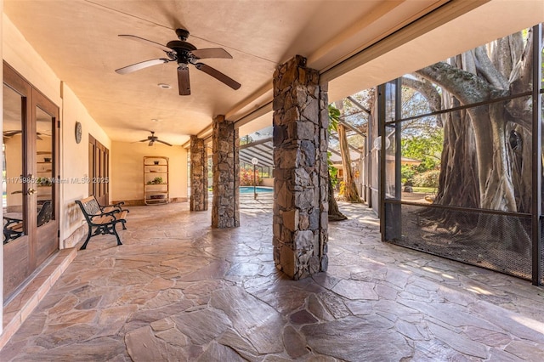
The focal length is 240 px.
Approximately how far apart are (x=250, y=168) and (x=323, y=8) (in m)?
18.5

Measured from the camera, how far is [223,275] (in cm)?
282

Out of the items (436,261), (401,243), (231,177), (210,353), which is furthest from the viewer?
(231,177)

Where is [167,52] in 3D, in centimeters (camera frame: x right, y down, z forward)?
(-94, -115, 216)

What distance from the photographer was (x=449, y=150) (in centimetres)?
428

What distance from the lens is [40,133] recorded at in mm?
2889

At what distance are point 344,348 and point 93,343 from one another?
175cm

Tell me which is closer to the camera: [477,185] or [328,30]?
[328,30]

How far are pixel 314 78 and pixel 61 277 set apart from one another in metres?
3.65

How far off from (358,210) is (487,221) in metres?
4.80

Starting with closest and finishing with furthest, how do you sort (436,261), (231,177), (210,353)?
(210,353)
(436,261)
(231,177)

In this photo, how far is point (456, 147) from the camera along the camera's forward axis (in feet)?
13.6

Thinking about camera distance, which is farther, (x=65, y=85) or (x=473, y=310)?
(x=65, y=85)

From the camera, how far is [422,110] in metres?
4.26

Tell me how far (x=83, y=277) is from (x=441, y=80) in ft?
18.2

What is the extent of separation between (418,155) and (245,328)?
432cm

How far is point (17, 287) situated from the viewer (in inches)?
87.4

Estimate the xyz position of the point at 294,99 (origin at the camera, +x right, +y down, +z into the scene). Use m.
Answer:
(0.25, -0.89, 2.65)

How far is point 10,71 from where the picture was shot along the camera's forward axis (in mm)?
2219

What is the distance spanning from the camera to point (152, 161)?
31.3ft

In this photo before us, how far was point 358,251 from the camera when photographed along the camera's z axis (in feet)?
12.1

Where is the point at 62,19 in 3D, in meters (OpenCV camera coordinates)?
(-1.76, -1.36, 2.03)

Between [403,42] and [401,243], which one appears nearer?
[403,42]
